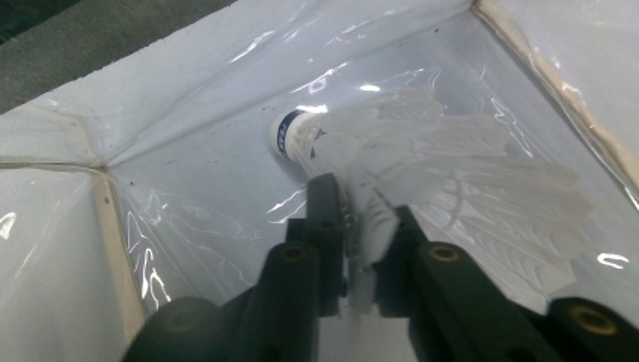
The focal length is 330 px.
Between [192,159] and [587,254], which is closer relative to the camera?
[587,254]

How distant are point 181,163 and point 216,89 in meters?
0.048

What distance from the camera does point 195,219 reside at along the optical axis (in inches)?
6.74

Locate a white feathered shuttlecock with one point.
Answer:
(422,159)

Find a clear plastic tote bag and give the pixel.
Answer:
[189, 159]

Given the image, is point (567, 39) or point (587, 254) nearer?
point (587, 254)

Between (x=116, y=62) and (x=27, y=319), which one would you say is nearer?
(x=27, y=319)

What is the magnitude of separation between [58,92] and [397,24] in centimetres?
21.6

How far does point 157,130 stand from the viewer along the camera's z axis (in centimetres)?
18.9

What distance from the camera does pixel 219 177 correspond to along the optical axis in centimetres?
17.7

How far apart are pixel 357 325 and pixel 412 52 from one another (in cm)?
14.9

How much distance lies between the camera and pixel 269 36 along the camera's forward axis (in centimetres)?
20.0

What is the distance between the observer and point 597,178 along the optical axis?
156 millimetres

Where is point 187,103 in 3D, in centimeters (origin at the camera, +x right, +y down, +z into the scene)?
(-7.7, -4.5, 19.2)

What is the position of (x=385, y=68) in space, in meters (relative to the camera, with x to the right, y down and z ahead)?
(0.037, -0.063, 0.186)

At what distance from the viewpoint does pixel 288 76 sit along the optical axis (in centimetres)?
19.0

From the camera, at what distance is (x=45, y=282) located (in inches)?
6.71

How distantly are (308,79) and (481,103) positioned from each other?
9.6 cm

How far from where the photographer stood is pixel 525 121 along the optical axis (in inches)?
6.64
